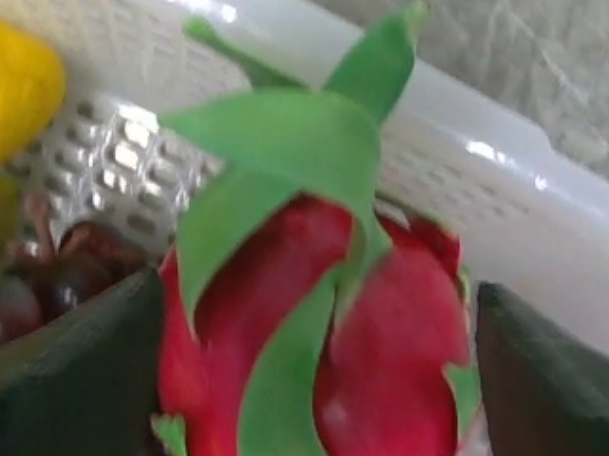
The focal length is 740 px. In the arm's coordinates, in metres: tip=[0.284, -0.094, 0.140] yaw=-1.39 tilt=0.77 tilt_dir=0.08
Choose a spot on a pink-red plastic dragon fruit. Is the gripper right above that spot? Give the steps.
Pink-red plastic dragon fruit: pixel (360, 385)
Where the gripper would land: (314, 278)
Error right in the image ~ 0.011 m
Error up in the image ~ -0.027 m
Image right, in the arm's axes = (cos(yaw), sin(yaw)) = (cos(-1.39), sin(-1.39)) = (0.180, -0.984)
Image up, in the arm's axes = (-sin(yaw), cos(yaw)) = (0.984, 0.180)
Move = error right * image right + error up * image up = 0.011 * (0.180, -0.984) + (-0.027) * (0.984, 0.180) = (-0.025, -0.016) m
Goal = tip + move = (0.284, -0.094) + (-0.025, -0.016) = (0.259, -0.110) m
Distance to move = sqrt((-0.025)**2 + (-0.016)**2) = 0.030 m
Lined up (within 0.02 m)? 0.030 >= 0.02, so no
